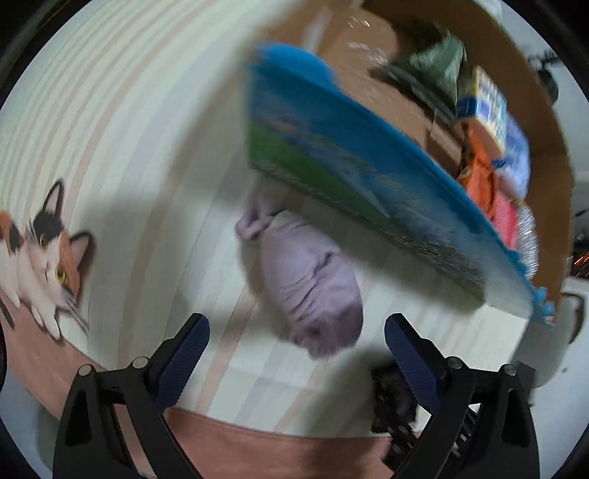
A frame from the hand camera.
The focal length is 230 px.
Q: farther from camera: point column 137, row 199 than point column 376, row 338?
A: No
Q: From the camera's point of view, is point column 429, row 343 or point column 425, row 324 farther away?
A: Point column 425, row 324
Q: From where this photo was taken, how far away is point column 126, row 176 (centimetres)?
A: About 12.1 cm
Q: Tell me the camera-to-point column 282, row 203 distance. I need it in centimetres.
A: About 14.5 cm
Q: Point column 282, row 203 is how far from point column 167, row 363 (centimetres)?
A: About 11.4 cm
